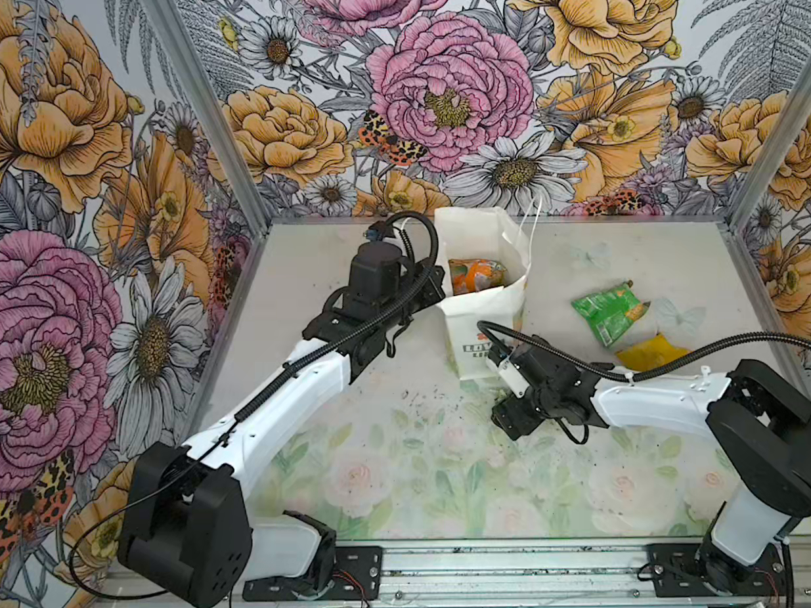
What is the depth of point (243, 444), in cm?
45.0
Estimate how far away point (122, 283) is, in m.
0.793
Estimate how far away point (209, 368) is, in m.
1.034
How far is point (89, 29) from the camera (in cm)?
72.2
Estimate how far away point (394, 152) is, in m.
1.128
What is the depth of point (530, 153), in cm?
113.0
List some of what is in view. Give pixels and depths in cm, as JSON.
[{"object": "orange snack bag", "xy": [466, 276], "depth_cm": 96.2}, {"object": "aluminium front rail", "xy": [417, 574], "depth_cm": 76.9}]
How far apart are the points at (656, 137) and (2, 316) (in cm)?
112.9
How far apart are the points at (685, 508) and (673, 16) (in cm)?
85.8
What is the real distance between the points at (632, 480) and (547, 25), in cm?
81.9
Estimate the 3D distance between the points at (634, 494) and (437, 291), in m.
0.484
